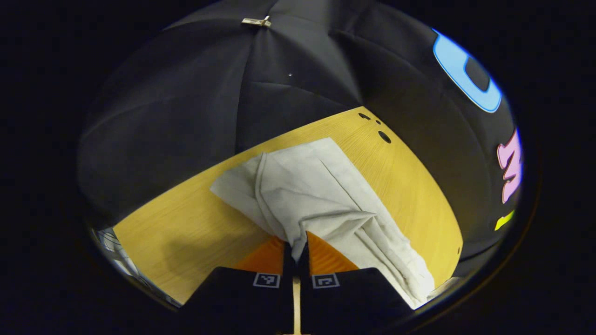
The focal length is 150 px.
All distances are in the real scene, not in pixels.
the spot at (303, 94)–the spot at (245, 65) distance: 9.8 inches.
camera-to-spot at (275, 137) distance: 8.6 inches.
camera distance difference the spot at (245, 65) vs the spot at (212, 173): 6.8 inches.
